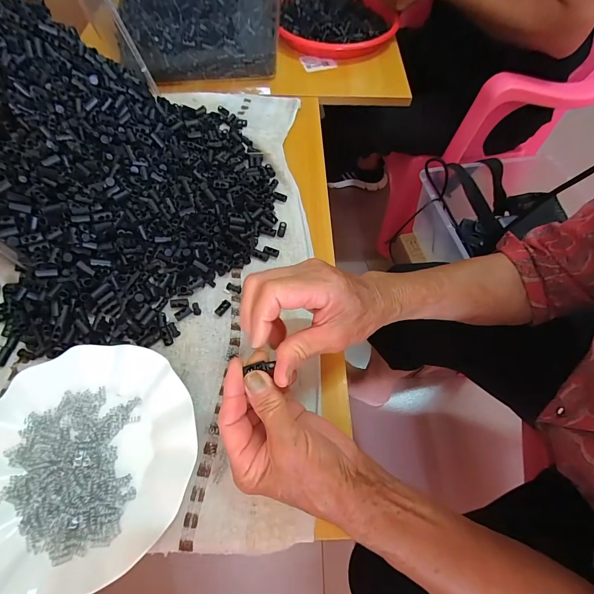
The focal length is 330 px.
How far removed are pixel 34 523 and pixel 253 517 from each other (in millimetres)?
167

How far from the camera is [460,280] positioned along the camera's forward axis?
32.0 centimetres

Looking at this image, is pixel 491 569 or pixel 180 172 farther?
pixel 180 172

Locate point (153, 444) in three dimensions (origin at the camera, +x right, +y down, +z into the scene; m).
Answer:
(-0.126, 0.129, 0.287)

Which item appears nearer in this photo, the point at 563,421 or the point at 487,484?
the point at 563,421

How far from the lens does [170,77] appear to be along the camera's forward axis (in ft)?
1.772

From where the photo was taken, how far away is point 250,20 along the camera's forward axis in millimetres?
509

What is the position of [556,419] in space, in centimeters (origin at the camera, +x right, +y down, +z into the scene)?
(24.7, 11.6, 30.9)

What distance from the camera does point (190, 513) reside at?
0.876ft

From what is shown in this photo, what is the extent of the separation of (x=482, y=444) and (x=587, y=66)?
0.868 m

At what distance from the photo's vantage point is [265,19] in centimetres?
51.0

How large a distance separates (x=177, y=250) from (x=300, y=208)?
0.523 ft

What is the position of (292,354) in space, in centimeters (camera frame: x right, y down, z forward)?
(-0.3, 4.3, 24.4)

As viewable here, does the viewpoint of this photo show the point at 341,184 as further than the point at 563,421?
Yes

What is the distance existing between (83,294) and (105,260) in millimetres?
40

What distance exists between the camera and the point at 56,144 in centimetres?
36.1

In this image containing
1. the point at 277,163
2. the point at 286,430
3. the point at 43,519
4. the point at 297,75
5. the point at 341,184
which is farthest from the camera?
the point at 341,184

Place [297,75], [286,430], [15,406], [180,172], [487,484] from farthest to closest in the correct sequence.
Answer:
[487,484]
[297,75]
[180,172]
[15,406]
[286,430]

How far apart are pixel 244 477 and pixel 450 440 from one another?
2.329 ft

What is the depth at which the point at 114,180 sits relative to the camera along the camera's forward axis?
368 mm

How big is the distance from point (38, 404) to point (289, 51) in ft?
2.179

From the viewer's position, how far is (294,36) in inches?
23.46

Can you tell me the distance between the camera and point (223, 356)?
0.331 meters
